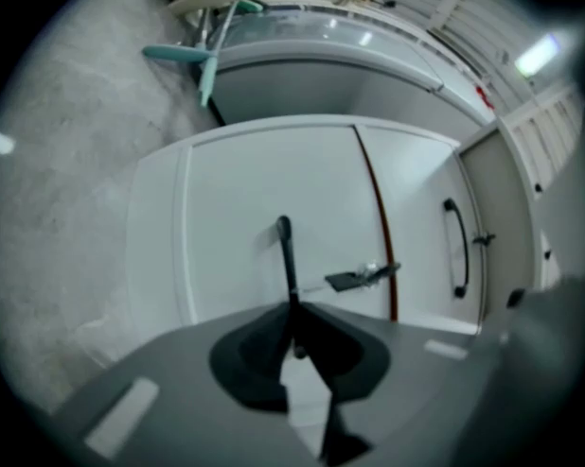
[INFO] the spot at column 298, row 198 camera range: 4.5 inches
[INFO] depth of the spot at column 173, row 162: 4.5 inches
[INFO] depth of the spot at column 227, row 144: 4.7 inches
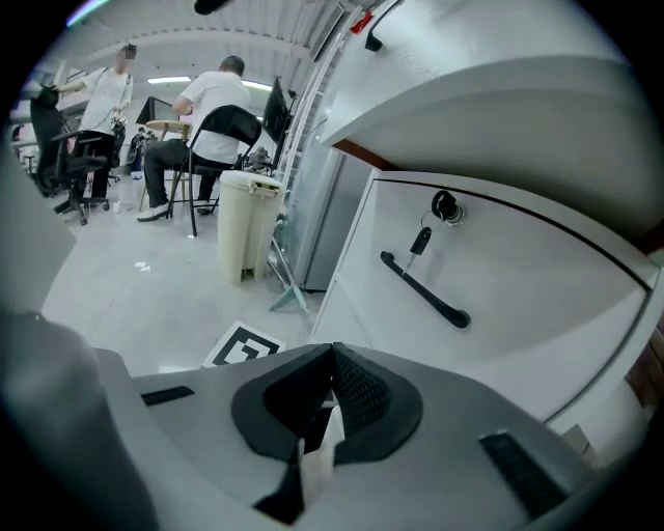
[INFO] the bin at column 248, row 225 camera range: 19.1 inches
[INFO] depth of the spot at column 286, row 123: 70.0 inches
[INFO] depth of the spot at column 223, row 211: 18.0 inches
